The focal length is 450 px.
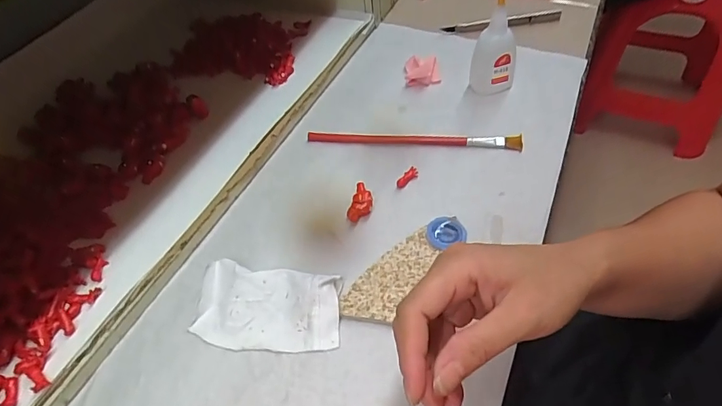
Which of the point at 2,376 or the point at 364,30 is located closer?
the point at 2,376

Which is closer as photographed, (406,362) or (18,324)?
(406,362)

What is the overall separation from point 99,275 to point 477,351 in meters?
0.275

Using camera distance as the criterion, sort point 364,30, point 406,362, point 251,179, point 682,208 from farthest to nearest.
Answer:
point 364,30 → point 251,179 → point 682,208 → point 406,362

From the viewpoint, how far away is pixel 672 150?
4.284ft

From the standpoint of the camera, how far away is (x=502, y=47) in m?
0.418

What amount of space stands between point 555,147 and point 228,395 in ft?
1.078

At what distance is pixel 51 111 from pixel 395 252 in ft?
1.241

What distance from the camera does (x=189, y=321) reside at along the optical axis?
0.323 metres

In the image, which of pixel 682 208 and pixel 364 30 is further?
pixel 364 30

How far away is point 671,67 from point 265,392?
1582 millimetres

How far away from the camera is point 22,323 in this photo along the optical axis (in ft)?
0.991

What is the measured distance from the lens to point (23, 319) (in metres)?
0.303

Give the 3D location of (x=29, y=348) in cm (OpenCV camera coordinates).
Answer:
(-21.9, 9.6, 29.7)

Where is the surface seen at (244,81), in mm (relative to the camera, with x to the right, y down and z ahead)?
(-124, -130, 481)

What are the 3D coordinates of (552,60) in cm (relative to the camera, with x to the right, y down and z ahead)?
(20.0, -14.9, 47.1)

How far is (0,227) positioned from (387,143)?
327 mm

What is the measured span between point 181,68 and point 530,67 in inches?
15.18

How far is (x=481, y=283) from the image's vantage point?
0.218 metres

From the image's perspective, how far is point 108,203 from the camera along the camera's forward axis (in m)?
0.381

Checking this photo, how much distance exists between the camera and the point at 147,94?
0.461 meters

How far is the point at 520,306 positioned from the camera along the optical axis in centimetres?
21.3

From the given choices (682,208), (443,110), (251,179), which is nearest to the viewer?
(682,208)
